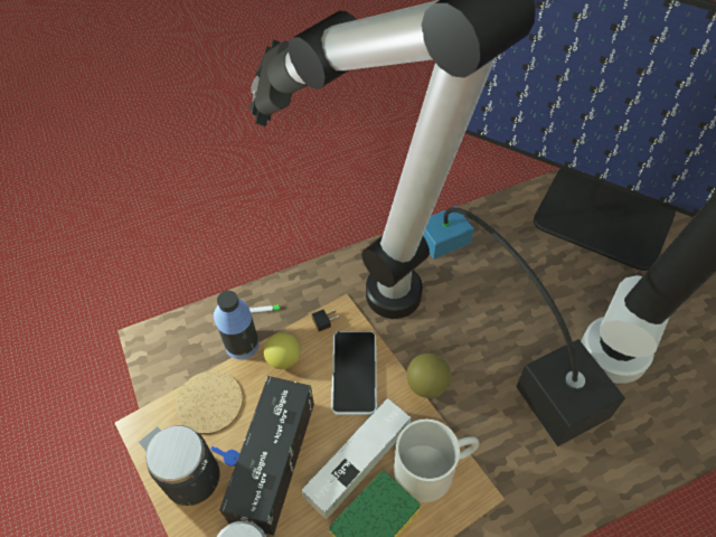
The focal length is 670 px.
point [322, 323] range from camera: 1.083m.
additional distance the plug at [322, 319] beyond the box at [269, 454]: 0.178m.
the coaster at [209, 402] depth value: 1.024m.
